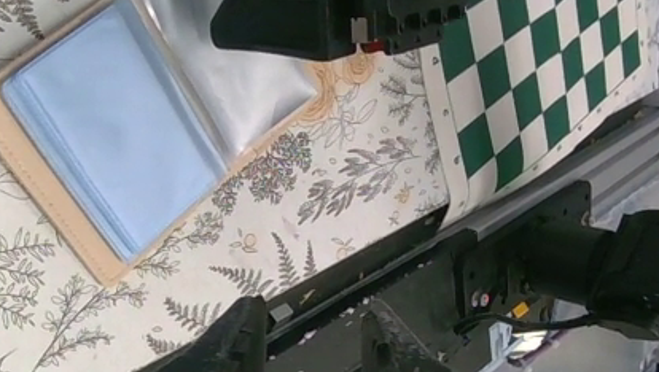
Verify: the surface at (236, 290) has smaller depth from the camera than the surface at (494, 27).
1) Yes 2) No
1
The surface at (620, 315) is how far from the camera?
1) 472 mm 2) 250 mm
1
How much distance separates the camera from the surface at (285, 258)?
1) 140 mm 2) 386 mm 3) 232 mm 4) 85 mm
2
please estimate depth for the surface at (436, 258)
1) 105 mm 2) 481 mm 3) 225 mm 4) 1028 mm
2
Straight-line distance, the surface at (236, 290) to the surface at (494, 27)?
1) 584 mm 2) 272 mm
2
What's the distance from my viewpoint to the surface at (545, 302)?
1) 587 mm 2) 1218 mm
1
